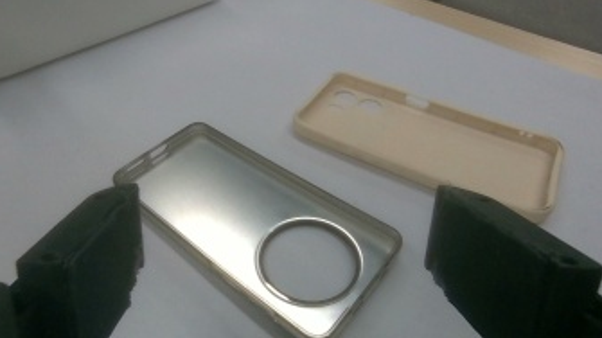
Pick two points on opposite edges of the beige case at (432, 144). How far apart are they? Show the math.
Real span ≈ 16.8 cm
Edges: (304, 104), (557, 183)
Span in pixels = sqrt((557 - 304)^2 + (183 - 104)^2) = 265 px
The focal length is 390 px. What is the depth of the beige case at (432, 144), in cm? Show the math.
Distance = focal length * real span / span in pixels = 390 * 16.8 / 265 = 24.7 cm
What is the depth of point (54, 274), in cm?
6.2
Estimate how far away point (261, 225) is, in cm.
22.8
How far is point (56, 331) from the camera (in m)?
0.06
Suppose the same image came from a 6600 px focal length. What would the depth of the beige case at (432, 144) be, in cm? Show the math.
Distance = focal length * real span / span in pixels = 6600 * 16.8 / 265 = 418.4 cm
